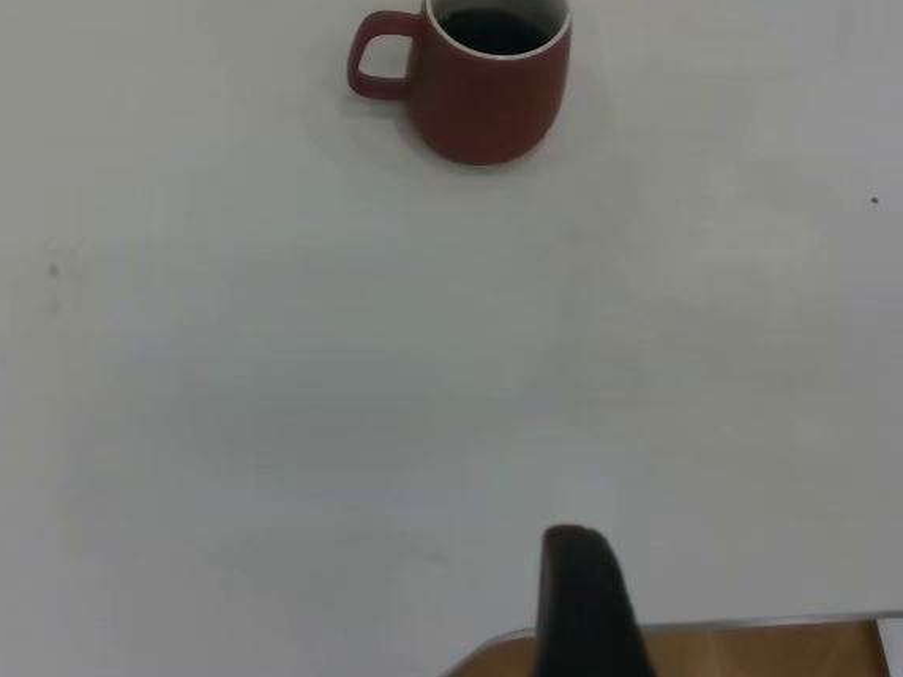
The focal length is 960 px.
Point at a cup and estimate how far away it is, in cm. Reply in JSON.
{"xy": [493, 79], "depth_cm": 51.3}
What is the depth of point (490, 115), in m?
0.538
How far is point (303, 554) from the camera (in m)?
0.469
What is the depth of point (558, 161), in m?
0.583
